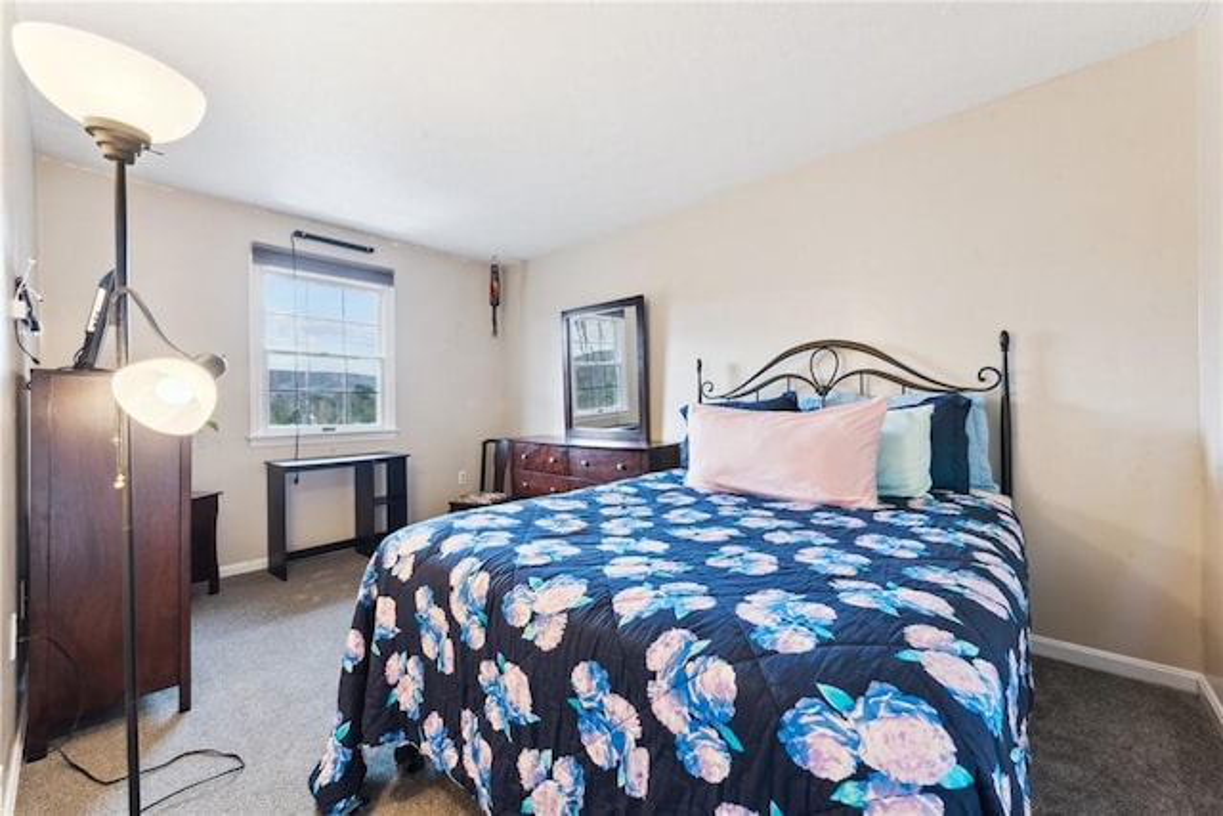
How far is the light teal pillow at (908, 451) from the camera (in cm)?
196.8
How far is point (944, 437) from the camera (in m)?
2.049
